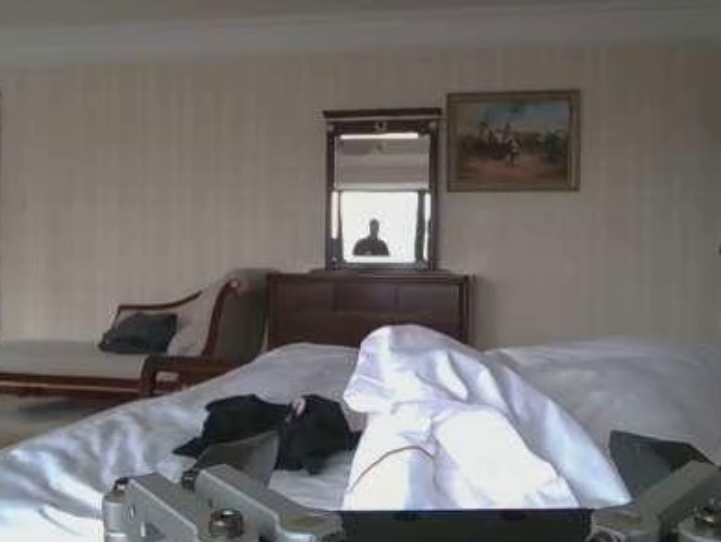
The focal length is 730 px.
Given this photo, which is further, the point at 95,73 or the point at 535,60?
the point at 95,73

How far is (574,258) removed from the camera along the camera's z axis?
4.323 m

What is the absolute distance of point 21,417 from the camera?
173.62 inches

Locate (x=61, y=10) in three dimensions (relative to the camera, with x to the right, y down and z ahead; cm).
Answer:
(-185.3, -162.6, 465.6)

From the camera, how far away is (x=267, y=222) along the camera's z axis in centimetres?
474.9

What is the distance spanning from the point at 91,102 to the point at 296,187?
155.5 centimetres

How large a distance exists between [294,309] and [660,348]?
297.0cm

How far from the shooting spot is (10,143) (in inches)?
202.95

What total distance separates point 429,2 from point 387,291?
5.720ft

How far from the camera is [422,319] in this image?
404.3cm

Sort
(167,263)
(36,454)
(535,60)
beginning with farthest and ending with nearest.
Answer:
1. (167,263)
2. (535,60)
3. (36,454)

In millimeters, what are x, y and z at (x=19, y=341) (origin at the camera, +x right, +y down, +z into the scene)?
(-2186, 453, 4804)

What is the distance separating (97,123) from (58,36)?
0.663 metres

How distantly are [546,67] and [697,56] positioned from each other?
877 mm

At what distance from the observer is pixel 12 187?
16.906 feet

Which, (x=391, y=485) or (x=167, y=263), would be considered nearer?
(x=391, y=485)

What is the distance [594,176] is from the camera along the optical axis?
429.1 centimetres

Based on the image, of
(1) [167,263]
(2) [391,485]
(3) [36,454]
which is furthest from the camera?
(1) [167,263]

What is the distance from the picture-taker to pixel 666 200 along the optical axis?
4.197 meters

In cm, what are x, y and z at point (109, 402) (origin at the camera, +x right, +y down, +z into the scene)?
(-159.8, 84.2, 475.3)

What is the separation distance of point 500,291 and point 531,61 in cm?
140.5

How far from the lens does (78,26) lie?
5.000m

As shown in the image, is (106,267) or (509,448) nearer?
(509,448)
